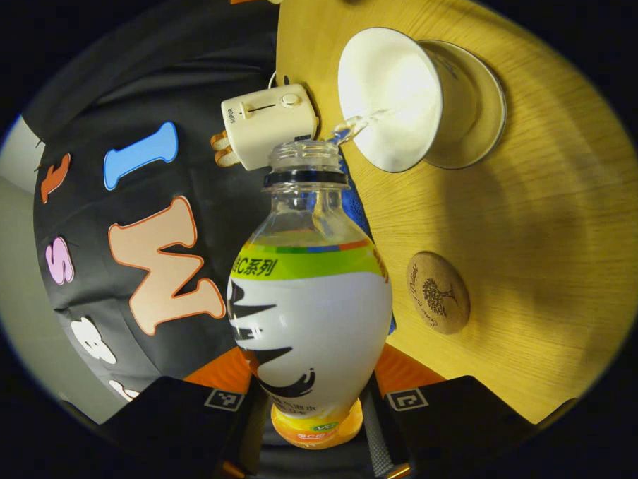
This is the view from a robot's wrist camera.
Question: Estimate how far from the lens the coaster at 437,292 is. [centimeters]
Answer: I'd say 19.0 centimeters.

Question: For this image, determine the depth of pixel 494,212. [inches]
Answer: I'd say 4.4 inches.

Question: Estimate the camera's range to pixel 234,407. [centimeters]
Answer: Maybe 5.5 centimeters.

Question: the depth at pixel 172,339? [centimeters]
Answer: The depth is 48.9 centimeters.

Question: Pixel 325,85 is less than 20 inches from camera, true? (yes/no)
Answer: Yes

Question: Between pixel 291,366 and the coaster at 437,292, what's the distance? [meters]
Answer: I get 0.173 meters.

